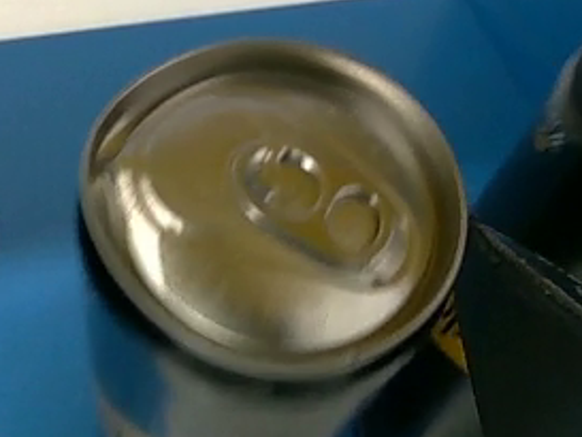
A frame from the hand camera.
Question: Of point (574, 305) and point (30, 401), which sits deeper in the scene?
Answer: point (30, 401)

Question: Tell me how far it is between point (30, 401) and point (574, 305). Give it in cm.
Answer: 18.1

Question: What's the distance to point (440, 107) from the camera position, in cm?
Answer: 32.7

Question: What depth does the camera see point (354, 335) at, in cm?
Answer: 11.2

Question: Looking at this photo, is point (97, 252) or point (244, 15) farther from where the picture was taken?
Answer: point (244, 15)

